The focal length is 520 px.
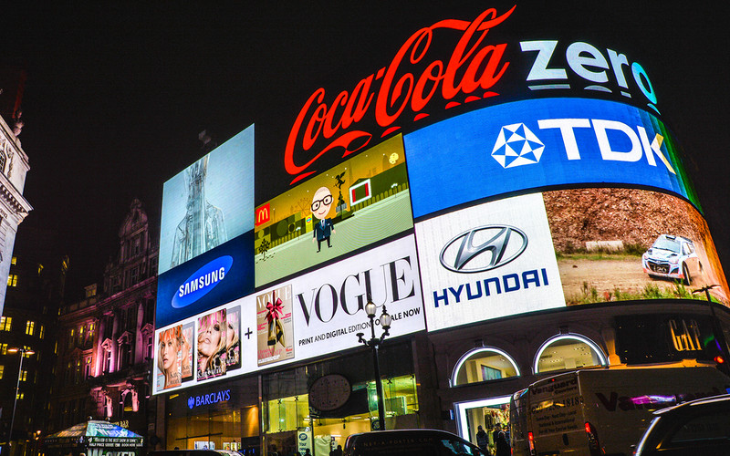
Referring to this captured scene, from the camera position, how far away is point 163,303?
40000mm

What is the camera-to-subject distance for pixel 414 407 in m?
24.7

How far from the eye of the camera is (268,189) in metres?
34.9

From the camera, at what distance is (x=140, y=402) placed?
157 feet

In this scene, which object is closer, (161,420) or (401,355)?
(401,355)

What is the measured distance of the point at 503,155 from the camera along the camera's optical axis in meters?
24.2

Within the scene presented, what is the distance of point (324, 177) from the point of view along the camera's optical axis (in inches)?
1237

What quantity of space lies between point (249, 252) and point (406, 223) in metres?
12.8

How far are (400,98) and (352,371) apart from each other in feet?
49.7

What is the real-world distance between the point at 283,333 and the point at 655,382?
22.4m

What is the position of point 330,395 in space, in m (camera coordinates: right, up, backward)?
(-1.80, -8.82, -27.66)

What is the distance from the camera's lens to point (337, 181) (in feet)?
100

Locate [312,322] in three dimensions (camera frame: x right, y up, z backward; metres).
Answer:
(-2.90, -5.22, -29.00)

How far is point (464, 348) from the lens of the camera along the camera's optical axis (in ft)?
77.9

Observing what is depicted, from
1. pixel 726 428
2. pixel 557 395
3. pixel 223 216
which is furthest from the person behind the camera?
pixel 223 216

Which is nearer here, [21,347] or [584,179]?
[584,179]

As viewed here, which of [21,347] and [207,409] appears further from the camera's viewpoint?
[21,347]

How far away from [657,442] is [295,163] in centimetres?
3009

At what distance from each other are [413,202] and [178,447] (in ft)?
81.3

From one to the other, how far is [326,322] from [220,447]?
1286 cm

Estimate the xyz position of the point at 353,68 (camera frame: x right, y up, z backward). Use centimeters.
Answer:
(-72, 1011, -3331)

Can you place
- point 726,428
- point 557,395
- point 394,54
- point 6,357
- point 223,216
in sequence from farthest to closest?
point 6,357 → point 223,216 → point 394,54 → point 557,395 → point 726,428

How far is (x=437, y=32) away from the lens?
29453 millimetres
